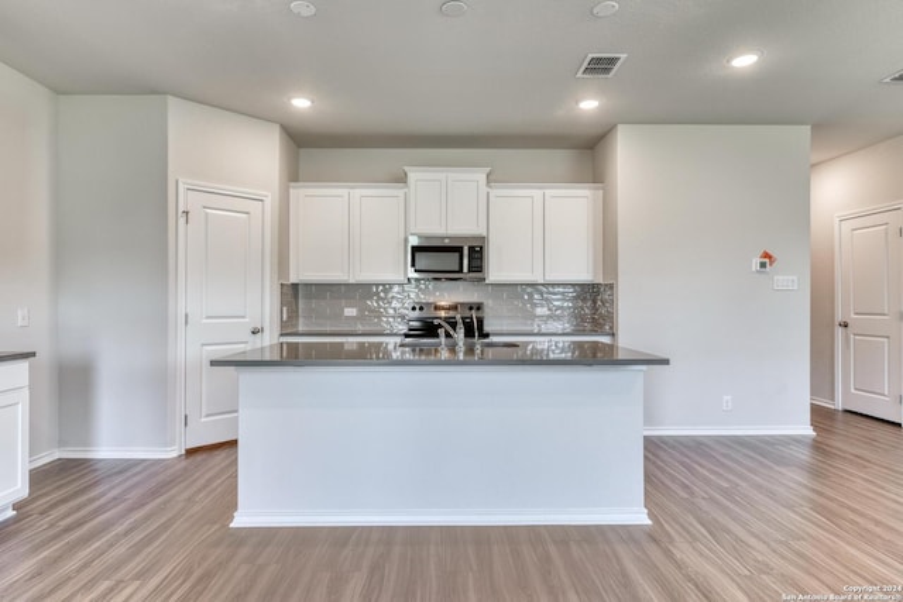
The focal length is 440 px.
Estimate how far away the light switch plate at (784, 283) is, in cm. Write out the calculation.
Endpoints: (773, 282), (798, 283)
Real size ~ 23.0 cm
Size in the image = sqrt((798 - 773)**2 + (283 - 282)**2) = 25 px
Depth = focal length * real size / size in the image = 440 * 23.0 / 25 = 404.8 cm
